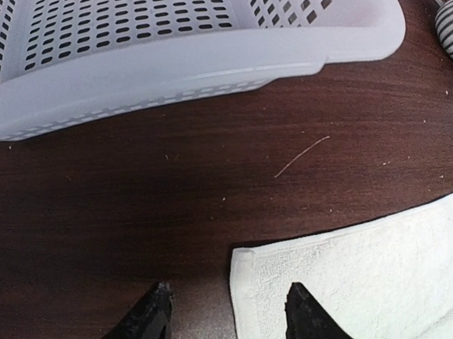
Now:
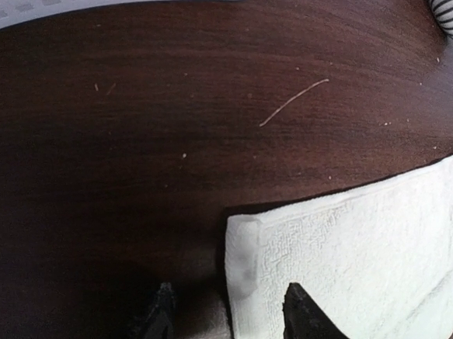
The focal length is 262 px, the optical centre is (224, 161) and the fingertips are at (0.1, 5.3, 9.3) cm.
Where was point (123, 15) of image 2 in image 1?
[179, 107]
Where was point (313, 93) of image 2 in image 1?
[316, 149]
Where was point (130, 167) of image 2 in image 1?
[189, 206]
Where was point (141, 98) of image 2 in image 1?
[195, 163]
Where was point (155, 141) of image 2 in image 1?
[205, 190]
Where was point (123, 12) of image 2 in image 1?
[179, 105]
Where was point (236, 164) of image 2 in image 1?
[258, 203]
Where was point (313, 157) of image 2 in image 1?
[316, 196]
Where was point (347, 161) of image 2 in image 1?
[346, 197]
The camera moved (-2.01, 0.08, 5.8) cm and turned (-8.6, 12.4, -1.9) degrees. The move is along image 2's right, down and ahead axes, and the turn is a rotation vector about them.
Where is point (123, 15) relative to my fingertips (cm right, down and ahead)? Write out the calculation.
Same point in image 1: (179, 107)
Lens distortion: too large to triangulate
Depth: about 9.6 cm
Right of the camera: about -4.4 cm
Down from the camera: about -6.3 cm
Offset = (right, down, depth) - fingertips = (-4.4, -6.3, 9.6) - (0.1, 5.3, 9.3) = (-4.5, -11.6, 0.3) cm
Between the fingers? no
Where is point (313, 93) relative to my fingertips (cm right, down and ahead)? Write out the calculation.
Same point in image 1: (316, 149)
Lens distortion: small
Corrected for the turn = (316, 149) rotated by (8.6, -12.4, 1.9) degrees = (258, 113)
Parallax in x = 258 - 313 = -55 px
Pixels from centre = 258 - 224 = 34 px
Depth = (focal length * move right - pixels from centre * move ahead) / parallax = (262 * (-2.01) - 34 * 5.8) / (-55) = (-526.62 - 197.2) / (-55) = -723.82 / (-55) = 13.2 cm
Right of the camera: about 4.8 cm
Down from the camera: about -3.7 cm
Offset = (right, down, depth) - fingertips = (4.8, -3.7, 13.2) - (0.1, 5.3, 9.3) = (4.7, -9.0, 3.9) cm
Between the fingers? no
